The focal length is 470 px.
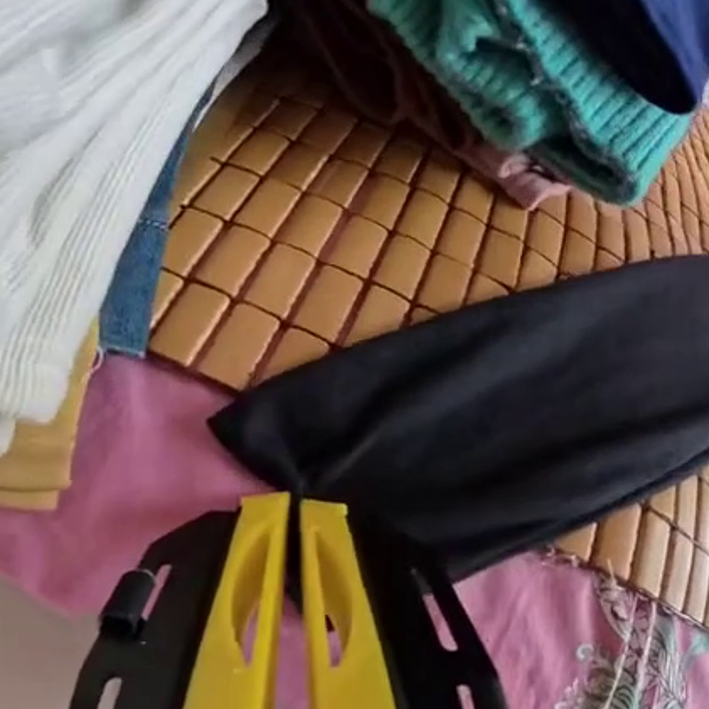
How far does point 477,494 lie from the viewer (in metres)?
0.191

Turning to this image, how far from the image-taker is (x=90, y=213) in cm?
12.7

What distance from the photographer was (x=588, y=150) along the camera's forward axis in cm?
20.2

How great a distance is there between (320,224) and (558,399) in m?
0.143

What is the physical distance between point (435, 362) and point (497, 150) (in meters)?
0.137

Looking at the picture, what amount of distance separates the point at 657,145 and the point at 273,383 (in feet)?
0.708

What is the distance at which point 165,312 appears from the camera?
0.652 feet

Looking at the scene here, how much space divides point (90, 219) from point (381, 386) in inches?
5.06

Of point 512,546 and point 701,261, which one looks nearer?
point 512,546

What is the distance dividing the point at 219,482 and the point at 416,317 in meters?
0.117

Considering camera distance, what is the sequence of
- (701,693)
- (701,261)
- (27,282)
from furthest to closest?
(701,261)
(701,693)
(27,282)

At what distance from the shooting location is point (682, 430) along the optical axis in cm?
23.3

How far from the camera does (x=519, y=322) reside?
23.3cm

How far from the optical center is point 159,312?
198 mm

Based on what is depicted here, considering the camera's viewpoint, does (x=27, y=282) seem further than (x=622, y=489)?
No

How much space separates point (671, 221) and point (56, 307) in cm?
42.5

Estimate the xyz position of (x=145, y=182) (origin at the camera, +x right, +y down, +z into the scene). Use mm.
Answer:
(-65, -59, 145)

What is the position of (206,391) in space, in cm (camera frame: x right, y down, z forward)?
(-6.1, 1.4, 19.1)

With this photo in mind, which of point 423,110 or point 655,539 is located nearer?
point 655,539

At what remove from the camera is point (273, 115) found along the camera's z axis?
0.905 feet

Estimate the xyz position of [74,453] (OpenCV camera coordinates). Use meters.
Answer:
(-0.115, 0.036, 0.171)

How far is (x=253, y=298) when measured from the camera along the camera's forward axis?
21.2cm

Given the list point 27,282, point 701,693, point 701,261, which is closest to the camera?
point 27,282
